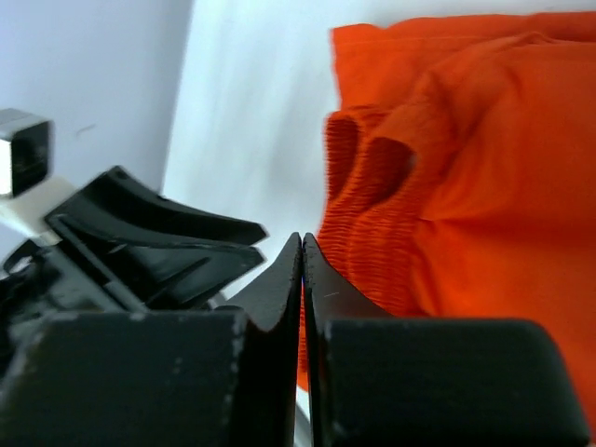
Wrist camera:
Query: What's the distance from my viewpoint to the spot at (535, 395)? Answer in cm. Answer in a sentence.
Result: The range from the camera to the spot at (535, 395) is 4 centimetres.
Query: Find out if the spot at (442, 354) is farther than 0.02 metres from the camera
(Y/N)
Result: Y
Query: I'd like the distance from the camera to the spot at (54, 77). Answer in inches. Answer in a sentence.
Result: Measured from the camera, the spot at (54, 77) is 19 inches away.
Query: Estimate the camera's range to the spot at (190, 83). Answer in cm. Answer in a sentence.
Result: The spot at (190, 83) has a depth from the camera of 55 centimetres.
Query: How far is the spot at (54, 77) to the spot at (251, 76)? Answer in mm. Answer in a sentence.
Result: The spot at (54, 77) and the spot at (251, 76) are 295 millimetres apart.
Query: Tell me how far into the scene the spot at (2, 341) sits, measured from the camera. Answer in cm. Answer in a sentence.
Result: Looking through the camera, the spot at (2, 341) is about 23 centimetres away.
